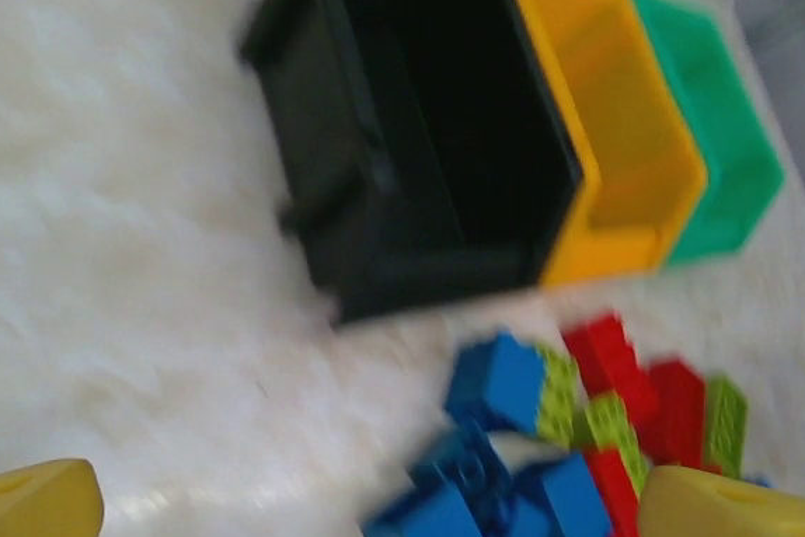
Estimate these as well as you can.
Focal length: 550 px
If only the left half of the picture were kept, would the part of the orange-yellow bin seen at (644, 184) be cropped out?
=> yes
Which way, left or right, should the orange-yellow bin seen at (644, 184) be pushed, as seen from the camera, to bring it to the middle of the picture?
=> left
